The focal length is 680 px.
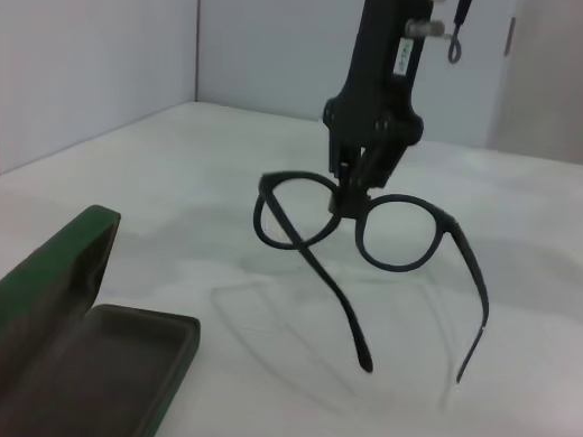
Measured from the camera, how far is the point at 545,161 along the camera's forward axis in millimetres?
803

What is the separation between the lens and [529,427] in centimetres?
35.2

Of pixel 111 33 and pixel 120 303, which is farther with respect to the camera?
pixel 111 33

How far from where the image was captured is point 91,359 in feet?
1.16

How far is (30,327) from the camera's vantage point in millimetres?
305

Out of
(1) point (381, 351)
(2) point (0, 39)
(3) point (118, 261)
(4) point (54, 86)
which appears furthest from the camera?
(4) point (54, 86)

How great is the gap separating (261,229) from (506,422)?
0.26 meters

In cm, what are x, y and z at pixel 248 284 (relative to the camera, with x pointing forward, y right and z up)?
(46.5, -3.0, -4.5)

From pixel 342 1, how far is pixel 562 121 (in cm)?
95.4

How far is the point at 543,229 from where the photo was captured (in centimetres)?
60.8

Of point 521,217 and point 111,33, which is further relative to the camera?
point 111,33

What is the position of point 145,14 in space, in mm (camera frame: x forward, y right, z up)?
(781, -166, 232)

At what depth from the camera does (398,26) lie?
404 millimetres

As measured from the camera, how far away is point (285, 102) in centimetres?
90.8

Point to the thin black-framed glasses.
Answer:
(359,233)

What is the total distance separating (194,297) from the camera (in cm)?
44.2

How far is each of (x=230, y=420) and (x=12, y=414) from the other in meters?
0.10

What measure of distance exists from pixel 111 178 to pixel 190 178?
2.85 inches
